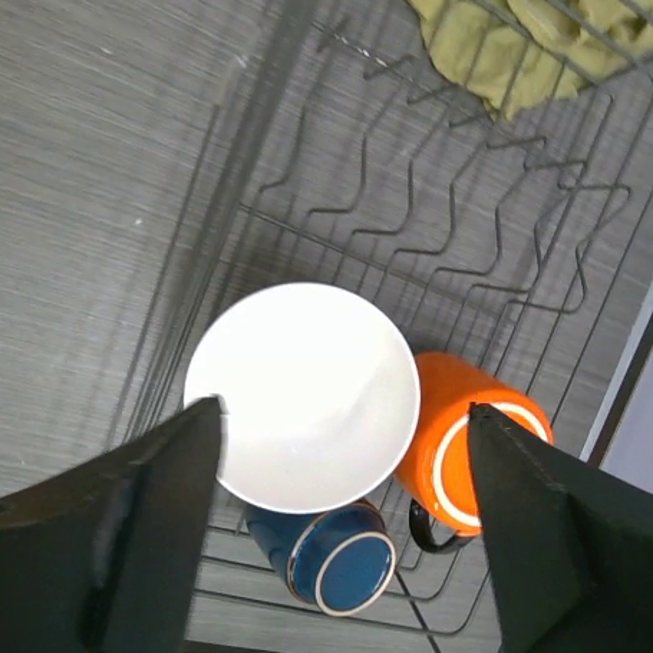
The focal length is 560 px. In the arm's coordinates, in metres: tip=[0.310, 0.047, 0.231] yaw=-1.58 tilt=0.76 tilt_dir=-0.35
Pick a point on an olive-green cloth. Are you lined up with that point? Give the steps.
Olive-green cloth: at (477, 50)
Where the gripper would land if lowered vertically: (264, 336)
Offset right in the image ≈ 0.143 m
Offset up in the image ≈ 0.166 m
Image right, in the arm's axes = (cos(yaw), sin(yaw)) = (cos(-1.58), sin(-1.58)) = (-0.009, -1.000)
Image up, in the arm's axes = (-sin(yaw), cos(yaw)) = (1.000, -0.009)
Move = offset right · image right + offset up · image up = 0.143 · (-0.009, -1.000) + 0.166 · (1.000, -0.009) = (0.165, -0.144) m
New position = tip + move = (0.310, 0.047) + (0.165, -0.144) = (0.475, -0.097) m
Distance to move = √(0.165² + (-0.144)²) = 0.219 m
Lined up (within 0.02 m)? 0.219 ≥ 0.02, so no
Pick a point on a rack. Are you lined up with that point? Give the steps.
Rack: at (505, 237)
Where the gripper would land if lowered vertically: (264, 336)
Offset right in the image ≈ 0.183 m
Offset up in the image ≈ 0.053 m
Image right, in the arm's axes = (cos(yaw), sin(yaw)) = (cos(-1.58), sin(-1.58)) = (-0.009, -1.000)
Image up, in the arm's axes = (-sin(yaw), cos(yaw)) = (1.000, -0.009)
Move = offset right · image right + offset up · image up = 0.183 · (-0.009, -1.000) + 0.053 · (1.000, -0.009) = (0.051, -0.183) m
New position = tip + move = (0.310, 0.047) + (0.051, -0.183) = (0.361, -0.136) m
Distance to move = √(0.051² + (-0.183)²) = 0.190 m
Lined up (within 0.02 m)? 0.190 ≥ 0.02, so no
